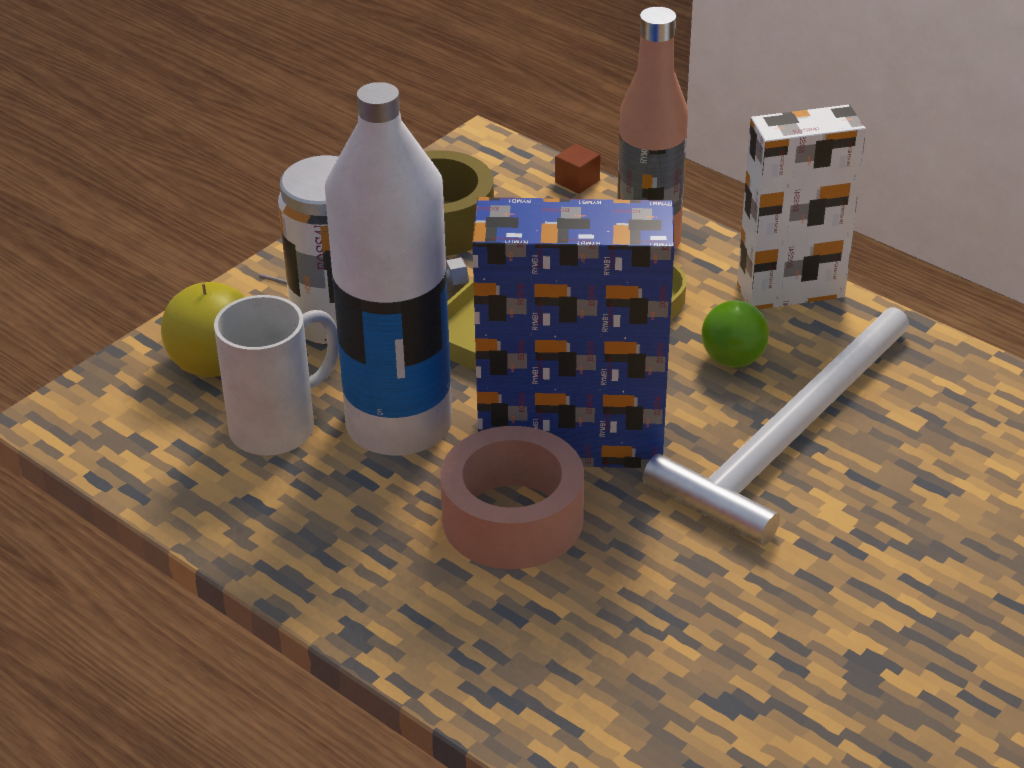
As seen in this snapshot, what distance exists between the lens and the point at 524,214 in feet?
4.63

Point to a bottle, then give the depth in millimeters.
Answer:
(654, 121), 1648 millimeters

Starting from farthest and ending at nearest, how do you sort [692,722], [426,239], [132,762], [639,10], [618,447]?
[639,10] → [132,762] → [618,447] → [426,239] → [692,722]

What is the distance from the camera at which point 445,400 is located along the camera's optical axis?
1530 millimetres

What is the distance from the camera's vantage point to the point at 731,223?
3.39 meters

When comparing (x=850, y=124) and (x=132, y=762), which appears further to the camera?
(x=132, y=762)

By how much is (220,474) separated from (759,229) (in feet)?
1.64

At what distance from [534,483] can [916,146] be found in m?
1.87

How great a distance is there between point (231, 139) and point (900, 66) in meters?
1.28

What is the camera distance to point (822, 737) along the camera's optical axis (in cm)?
130.5

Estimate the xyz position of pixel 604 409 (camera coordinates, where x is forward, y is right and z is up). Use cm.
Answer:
(147.9, 7.2, -2.0)

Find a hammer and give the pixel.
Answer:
(771,440)

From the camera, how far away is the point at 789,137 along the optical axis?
1.56m

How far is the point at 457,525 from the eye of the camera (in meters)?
1.43

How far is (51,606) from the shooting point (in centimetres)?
268.5

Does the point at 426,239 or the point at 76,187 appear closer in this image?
the point at 426,239

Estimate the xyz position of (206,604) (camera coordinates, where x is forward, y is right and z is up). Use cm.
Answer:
(268.5, -43.2, -31.2)

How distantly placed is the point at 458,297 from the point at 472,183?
159 mm

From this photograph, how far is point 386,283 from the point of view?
1.42m
